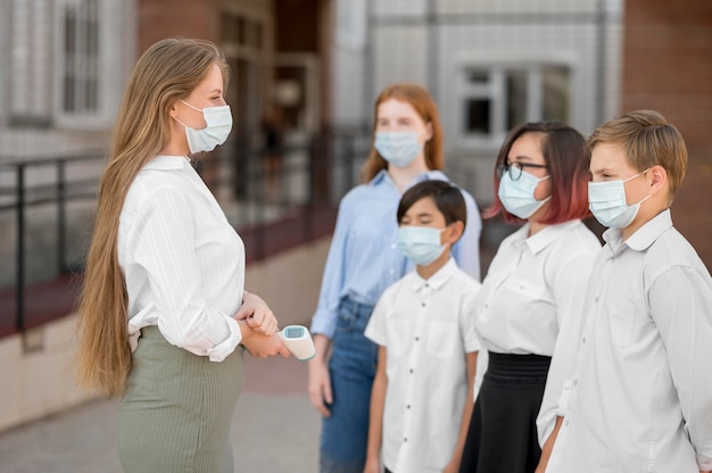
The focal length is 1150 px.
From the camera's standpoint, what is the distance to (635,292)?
10.4ft

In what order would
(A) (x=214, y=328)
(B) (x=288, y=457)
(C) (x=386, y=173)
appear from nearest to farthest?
1. (A) (x=214, y=328)
2. (C) (x=386, y=173)
3. (B) (x=288, y=457)

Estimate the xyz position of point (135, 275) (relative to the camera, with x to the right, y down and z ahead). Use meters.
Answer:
(-0.60, 0.11, 3.15)

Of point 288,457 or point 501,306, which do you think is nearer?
point 501,306

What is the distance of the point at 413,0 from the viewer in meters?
25.0

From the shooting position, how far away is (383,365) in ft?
14.2

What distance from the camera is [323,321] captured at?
14.8ft

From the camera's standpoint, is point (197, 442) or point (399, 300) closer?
point (197, 442)

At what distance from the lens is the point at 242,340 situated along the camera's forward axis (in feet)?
10.5

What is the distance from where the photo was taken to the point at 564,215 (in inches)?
152

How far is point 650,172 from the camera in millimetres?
3270

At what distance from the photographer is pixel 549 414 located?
353 cm

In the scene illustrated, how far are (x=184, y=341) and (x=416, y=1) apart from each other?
22652mm

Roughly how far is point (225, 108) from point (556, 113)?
2221 centimetres

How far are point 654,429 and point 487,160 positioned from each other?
21.5 meters

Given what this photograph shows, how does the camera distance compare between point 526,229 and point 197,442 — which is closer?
point 197,442

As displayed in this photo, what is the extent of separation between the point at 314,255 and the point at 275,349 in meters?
9.71

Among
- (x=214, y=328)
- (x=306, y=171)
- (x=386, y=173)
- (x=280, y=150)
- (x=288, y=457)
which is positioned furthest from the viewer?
(x=306, y=171)

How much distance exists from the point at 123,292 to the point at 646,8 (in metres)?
12.5

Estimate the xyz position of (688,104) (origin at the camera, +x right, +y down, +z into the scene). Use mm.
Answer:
(4161, -1657, 14414)

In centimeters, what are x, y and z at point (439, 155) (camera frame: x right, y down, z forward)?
(35, -34, 482)

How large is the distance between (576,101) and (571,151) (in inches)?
825

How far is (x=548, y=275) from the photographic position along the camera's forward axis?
3758 mm
